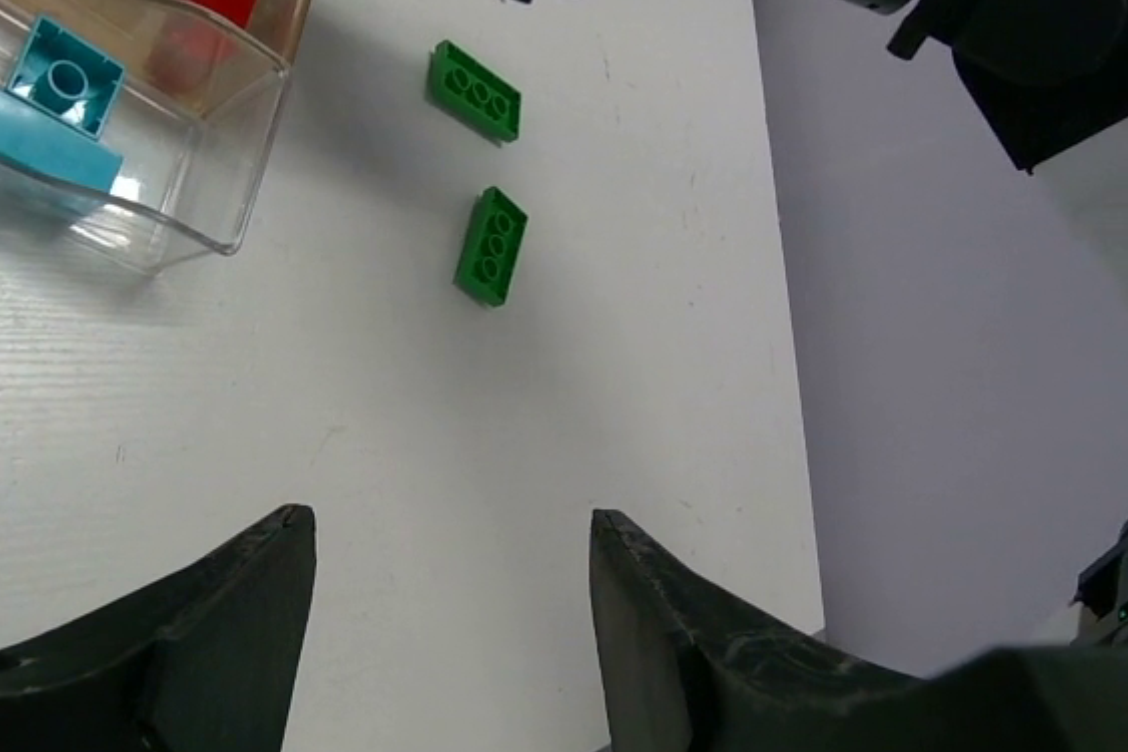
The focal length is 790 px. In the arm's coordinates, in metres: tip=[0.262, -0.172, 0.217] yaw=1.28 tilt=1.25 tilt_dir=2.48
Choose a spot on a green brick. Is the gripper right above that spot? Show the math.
Green brick: at (467, 89)
Spot straight below the gripper: (61, 557)
Gap right in the picture ≈ 0.183 m
Gap up in the picture ≈ 0.272 m
Picture right, in the arm's axes = (cos(yaw), sin(yaw)) = (cos(1.28), sin(1.28)) = (0.287, 0.958)
Picture up, in the arm's axes = (-sin(yaw), cos(yaw)) = (-0.958, 0.287)
Move = gap right × picture right + gap up × picture up = 0.183 × (0.287, 0.958) + 0.272 × (-0.958, 0.287) = (-0.208, 0.253) m
New position = tip + move = (0.262, -0.172) + (-0.208, 0.253) = (0.054, 0.081) m
Distance to move = √((-0.208)² + 0.253²) = 0.328 m
Lined up (within 0.02 m)? 0.328 ≥ 0.02, so no
